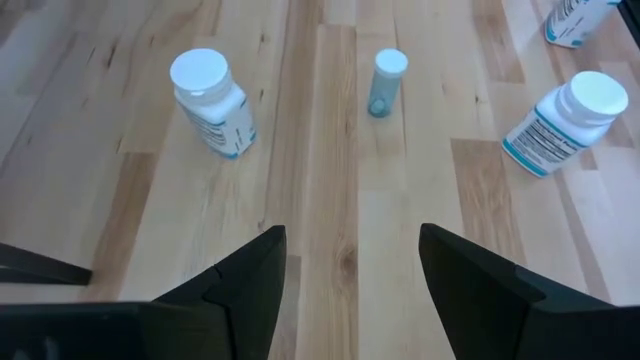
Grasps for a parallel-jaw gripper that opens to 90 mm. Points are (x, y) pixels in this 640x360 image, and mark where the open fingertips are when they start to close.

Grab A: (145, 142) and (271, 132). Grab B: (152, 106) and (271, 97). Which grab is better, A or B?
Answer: B

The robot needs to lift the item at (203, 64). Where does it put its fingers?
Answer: [[167, 115], [256, 85]]

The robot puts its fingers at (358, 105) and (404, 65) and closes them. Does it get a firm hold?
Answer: Yes

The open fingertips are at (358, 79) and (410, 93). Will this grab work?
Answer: Yes

